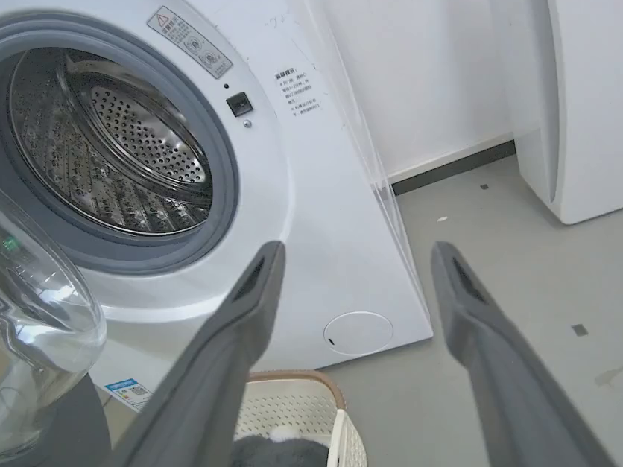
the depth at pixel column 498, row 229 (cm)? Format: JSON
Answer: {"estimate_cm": 75.6}
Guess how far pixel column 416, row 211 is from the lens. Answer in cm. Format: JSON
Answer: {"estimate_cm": 93.6}
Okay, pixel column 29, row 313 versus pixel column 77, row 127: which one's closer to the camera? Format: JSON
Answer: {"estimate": "pixel column 29, row 313"}
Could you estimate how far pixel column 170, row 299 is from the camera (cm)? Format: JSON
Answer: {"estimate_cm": 59.6}
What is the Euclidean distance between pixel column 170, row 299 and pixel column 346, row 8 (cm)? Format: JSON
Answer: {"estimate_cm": 66.6}
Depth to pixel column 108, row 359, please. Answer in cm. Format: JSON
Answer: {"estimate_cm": 66.5}
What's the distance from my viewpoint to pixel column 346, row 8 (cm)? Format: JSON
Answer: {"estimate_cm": 75.6}
